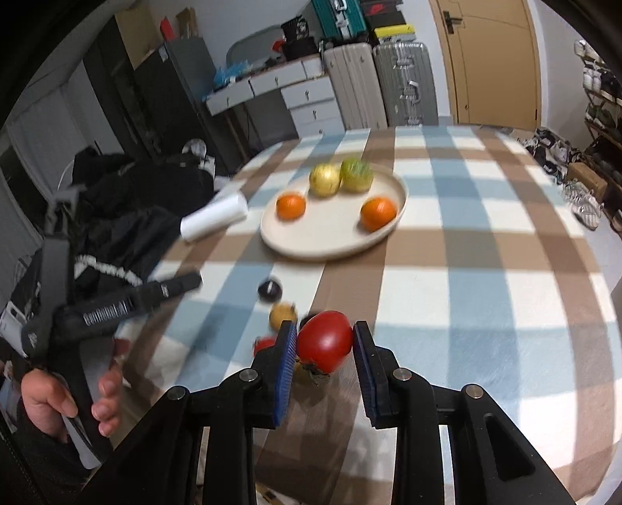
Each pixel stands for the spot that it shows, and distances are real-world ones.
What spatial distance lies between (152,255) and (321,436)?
0.63 m

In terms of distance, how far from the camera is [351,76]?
143.0 centimetres

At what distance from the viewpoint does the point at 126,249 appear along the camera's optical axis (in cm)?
51.7

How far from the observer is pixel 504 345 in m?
0.14

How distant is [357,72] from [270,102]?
3.390 feet

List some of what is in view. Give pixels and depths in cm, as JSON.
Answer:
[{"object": "red tomato", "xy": [325, 342], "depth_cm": 10.2}, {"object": "worktop", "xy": [490, 241], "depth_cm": 20.9}]

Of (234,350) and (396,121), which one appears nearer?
(234,350)

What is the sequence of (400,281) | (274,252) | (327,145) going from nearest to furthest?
(400,281)
(274,252)
(327,145)

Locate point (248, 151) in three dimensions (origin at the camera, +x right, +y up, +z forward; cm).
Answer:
(-66.5, 108.2, 236.5)

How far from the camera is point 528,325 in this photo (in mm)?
136

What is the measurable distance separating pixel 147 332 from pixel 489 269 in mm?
425

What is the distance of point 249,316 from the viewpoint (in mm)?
241

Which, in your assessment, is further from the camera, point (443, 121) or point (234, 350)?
point (443, 121)

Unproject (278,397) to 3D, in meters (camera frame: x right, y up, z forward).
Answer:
(-0.011, -0.044, 0.065)

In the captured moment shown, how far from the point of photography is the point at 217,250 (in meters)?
0.35

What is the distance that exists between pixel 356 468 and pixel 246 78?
2.23m

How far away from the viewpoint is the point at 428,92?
1328 mm

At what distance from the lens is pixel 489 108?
5.353ft
